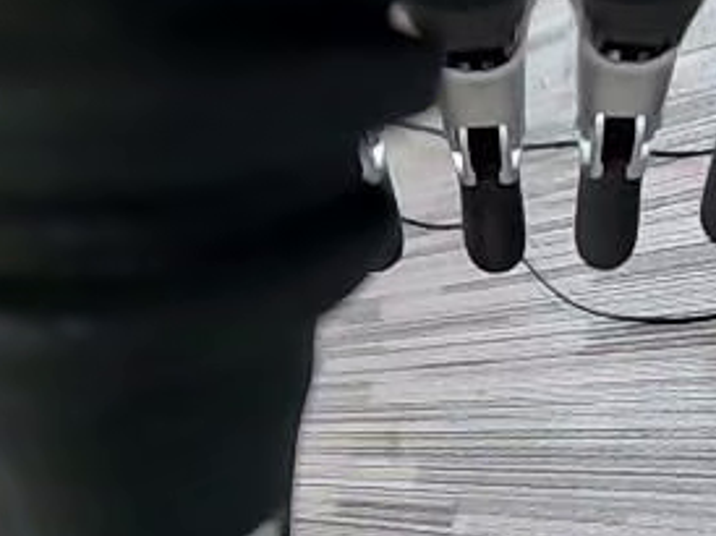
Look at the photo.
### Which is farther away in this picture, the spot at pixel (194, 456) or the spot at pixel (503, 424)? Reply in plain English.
My answer is the spot at pixel (503, 424).

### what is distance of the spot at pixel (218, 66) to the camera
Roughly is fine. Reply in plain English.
Looks like 5 centimeters.

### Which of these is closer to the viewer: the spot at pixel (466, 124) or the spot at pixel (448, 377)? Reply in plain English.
That's the spot at pixel (466, 124).

